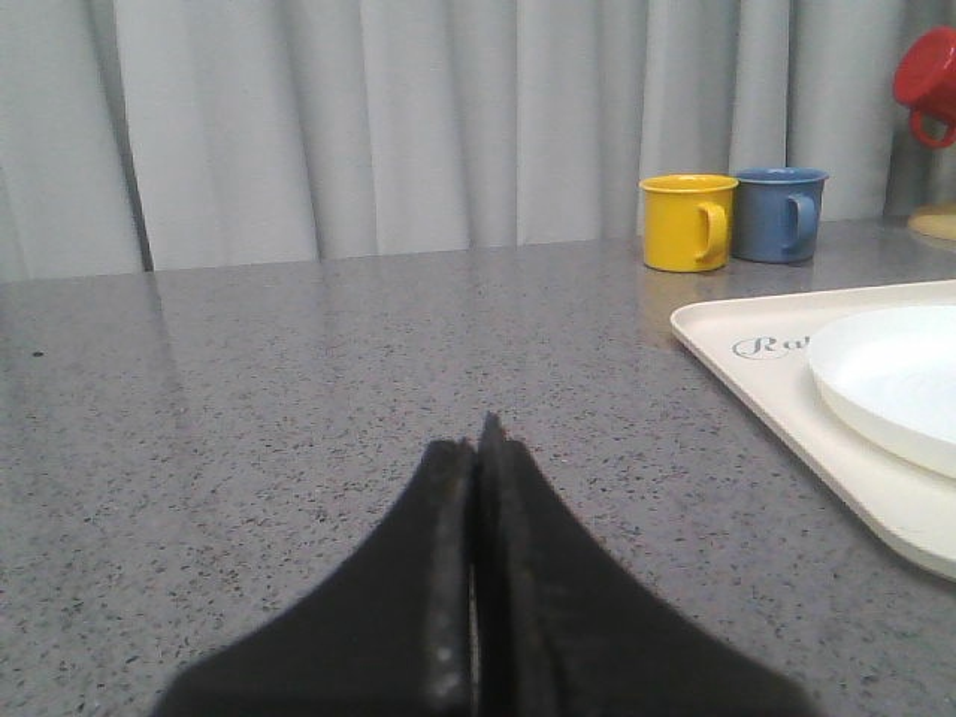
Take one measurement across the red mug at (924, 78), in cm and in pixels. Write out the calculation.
Real span ≈ 9.2 cm
Edges: (924, 35), (924, 142)
Apparent span = 142 - 35 = 107 px
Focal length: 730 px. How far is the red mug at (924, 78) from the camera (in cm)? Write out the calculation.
Depth = focal length · real span / apparent span = 730 · 9.2 / 107 = 62.8 cm
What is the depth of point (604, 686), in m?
0.058
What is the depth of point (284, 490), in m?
0.311
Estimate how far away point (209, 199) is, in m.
0.662
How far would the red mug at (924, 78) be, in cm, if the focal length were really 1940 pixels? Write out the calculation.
Depth = focal length · real span / apparent span = 1940 · 9.2 / 107 = 166.8 cm
